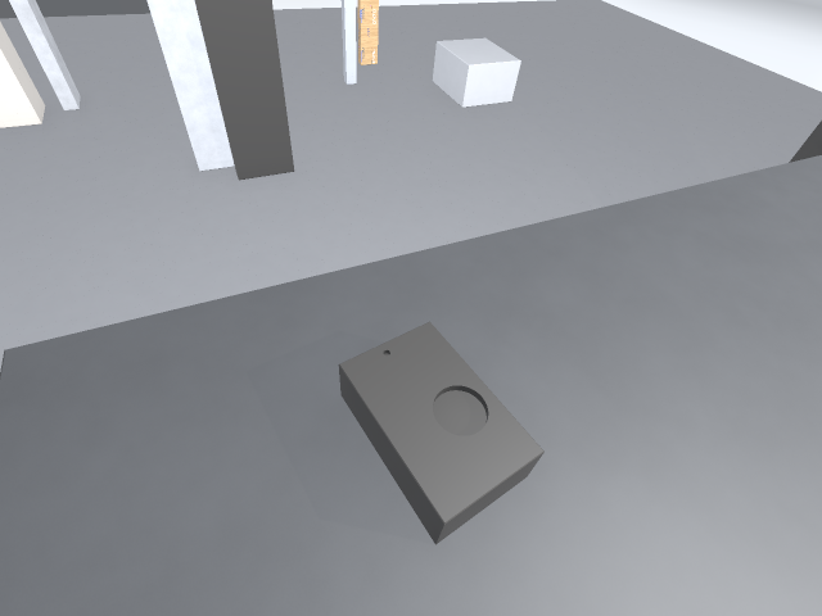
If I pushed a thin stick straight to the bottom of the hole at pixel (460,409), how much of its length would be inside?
0.5 centimeters

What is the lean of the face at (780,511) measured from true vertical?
90 degrees

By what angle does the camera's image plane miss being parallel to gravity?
47 degrees

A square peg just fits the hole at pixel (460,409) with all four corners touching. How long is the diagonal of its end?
3.0 centimeters

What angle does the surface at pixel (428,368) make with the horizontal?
0 degrees

